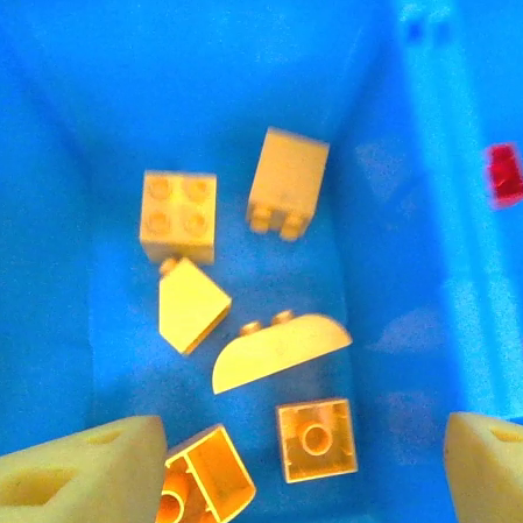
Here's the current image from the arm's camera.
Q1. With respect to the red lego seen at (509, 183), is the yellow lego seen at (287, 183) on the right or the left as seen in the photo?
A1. left

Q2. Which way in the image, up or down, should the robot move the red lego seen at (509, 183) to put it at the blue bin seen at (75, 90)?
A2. up

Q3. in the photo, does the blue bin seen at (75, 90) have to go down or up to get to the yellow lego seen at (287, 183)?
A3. down

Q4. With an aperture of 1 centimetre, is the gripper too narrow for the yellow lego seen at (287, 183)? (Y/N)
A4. Y

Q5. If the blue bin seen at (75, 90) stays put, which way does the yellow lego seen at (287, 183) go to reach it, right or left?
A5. left

